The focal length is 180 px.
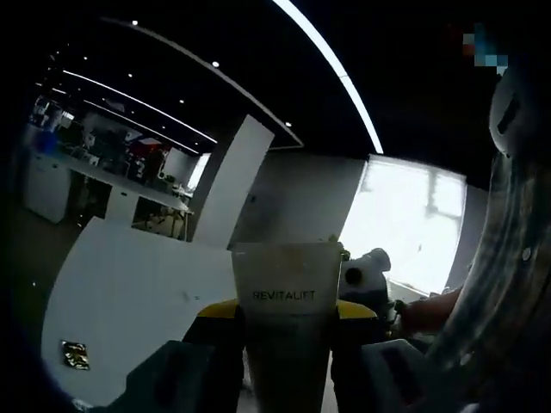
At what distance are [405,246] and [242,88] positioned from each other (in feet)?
10.317

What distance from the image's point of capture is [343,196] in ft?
8.916

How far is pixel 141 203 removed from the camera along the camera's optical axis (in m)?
2.293

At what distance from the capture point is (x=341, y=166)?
287.2 centimetres

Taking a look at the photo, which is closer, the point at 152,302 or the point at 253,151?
the point at 152,302

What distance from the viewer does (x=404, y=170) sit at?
7.350ft

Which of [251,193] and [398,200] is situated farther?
[251,193]

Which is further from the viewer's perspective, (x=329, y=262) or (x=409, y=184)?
(x=409, y=184)

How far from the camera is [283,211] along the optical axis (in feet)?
10.649

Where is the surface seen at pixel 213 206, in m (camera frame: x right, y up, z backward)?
(-1.055, 0.175, -2.589)

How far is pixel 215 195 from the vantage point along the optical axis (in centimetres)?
257.0

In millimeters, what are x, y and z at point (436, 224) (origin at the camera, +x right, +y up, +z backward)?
(2060, -98, -1797)

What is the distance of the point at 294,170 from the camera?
132.72 inches

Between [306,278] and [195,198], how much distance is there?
2.982m

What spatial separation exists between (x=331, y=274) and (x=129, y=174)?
4229 mm

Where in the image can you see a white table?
(120, 292)

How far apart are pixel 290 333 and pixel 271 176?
367.4 centimetres

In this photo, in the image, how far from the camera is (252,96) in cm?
220.8
